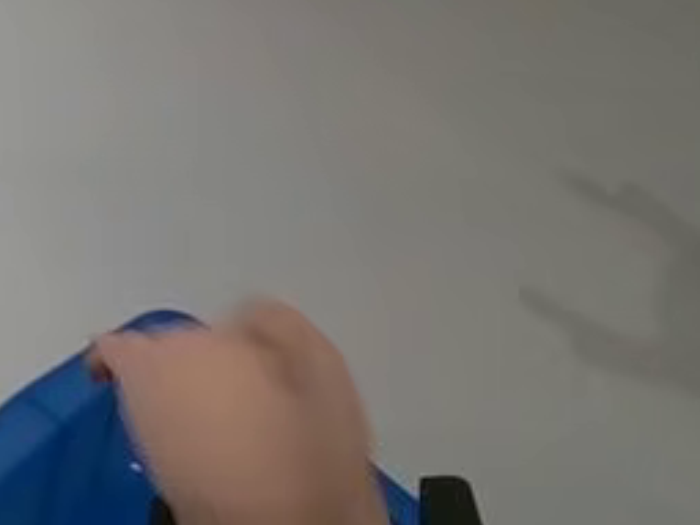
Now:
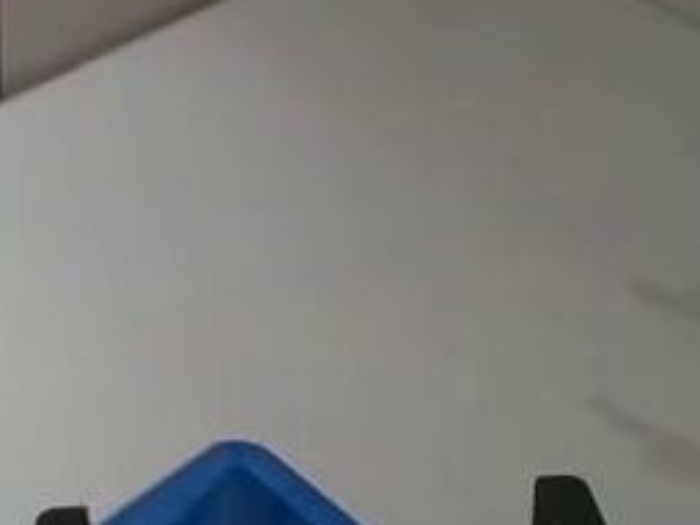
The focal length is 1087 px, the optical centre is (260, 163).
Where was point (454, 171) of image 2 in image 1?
[392, 58]
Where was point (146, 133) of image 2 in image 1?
[74, 0]
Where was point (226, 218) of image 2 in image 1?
[156, 92]
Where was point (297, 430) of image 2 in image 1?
[225, 308]
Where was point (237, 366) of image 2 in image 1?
[164, 242]
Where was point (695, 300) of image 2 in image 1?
[627, 198]
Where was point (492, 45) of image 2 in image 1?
out of view
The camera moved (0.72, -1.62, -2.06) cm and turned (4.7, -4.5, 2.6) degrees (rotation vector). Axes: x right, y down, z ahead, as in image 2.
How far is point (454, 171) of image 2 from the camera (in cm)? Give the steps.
Same point in image 1: (392, 58)
Lens distortion: small
Without the rotation = (392, 58) rotated by (-4.7, 4.5, -2.6) degrees = (476, 139)
Disparity in y = 139 - 171 = -32 px
Pixels from centre = 139 - 163 = -24 px
Depth = (focal length * move down - pixels from centre * move ahead) / disparity = (1087 * (-1.62) - (-24) * (-2.06)) / (-32) = (-1760.94 - 49.44) / (-32) = -1810.38 / (-32) = 56.6 cm
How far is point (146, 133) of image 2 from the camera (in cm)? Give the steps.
Same point in image 1: (74, 0)
Lens distortion: small
Without the rotation = (74, 0) rotated by (-4.7, 4.5, -2.6) degrees = (157, 98)
Disparity in y = 98 - 133 = -35 px
Pixels from centre = 98 - 163 = -65 px
Depth = (focal length * move down - pixels from centre * move ahead) / disparity = (1087 * (-1.62) - (-65) * (-2.06)) / (-35) = (-1760.94 - 133.9) / (-35) = -1894.84 / (-35) = 54.1 cm
